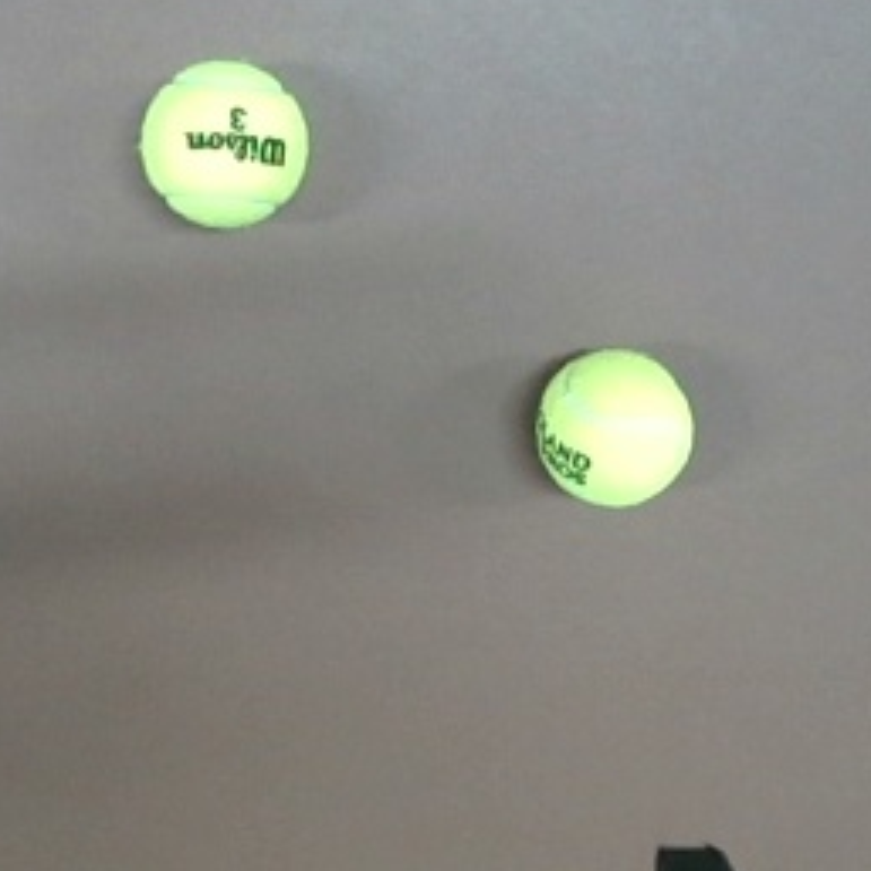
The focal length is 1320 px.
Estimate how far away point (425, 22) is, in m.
0.570
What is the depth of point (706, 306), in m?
0.598
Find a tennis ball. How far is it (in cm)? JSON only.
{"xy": [225, 144], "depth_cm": 51.8}
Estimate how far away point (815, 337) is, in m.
0.601
